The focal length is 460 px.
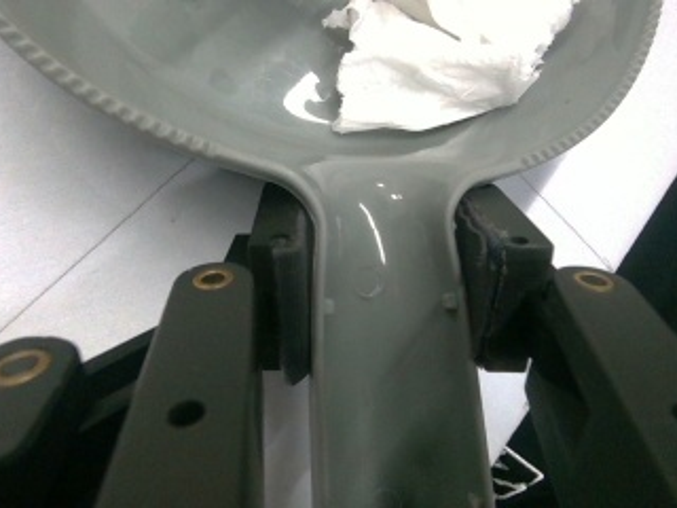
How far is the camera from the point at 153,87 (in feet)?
0.32

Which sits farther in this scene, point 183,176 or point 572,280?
point 183,176

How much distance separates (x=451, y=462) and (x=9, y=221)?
0.10 meters

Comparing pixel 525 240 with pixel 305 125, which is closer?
pixel 525 240

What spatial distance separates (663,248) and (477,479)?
187 mm

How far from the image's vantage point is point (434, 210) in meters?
0.10

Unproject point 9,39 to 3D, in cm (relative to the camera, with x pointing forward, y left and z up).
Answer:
(7.4, 5.3, 3.5)

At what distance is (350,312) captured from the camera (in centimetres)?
8.7

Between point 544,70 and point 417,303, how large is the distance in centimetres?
7.5

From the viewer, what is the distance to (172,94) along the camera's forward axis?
0.10 m

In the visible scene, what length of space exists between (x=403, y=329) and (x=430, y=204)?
2.8 cm

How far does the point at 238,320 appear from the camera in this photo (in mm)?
66

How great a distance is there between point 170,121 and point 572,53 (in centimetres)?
10.0

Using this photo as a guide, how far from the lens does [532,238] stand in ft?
0.26

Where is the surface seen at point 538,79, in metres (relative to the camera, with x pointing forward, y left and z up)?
(0.117, -0.052, 0.045)

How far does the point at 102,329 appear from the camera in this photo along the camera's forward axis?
9.8 centimetres

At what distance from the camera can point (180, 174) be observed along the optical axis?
0.11 meters

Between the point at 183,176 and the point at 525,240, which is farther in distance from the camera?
the point at 183,176

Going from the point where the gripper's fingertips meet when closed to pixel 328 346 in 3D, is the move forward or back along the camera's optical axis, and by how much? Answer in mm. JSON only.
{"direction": "back", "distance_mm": 23}

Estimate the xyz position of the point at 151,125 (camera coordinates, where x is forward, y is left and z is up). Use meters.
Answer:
(0.081, 0.033, 0.022)

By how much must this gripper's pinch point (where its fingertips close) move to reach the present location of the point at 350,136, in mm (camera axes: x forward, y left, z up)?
(2, 4, 23)

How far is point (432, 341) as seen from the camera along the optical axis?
0.280 ft

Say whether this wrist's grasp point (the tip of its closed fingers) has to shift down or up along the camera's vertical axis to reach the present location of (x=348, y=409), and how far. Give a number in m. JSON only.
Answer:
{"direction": "down", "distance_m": 0.032}

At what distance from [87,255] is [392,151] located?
2.83 inches

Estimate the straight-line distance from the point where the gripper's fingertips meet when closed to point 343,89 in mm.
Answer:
34
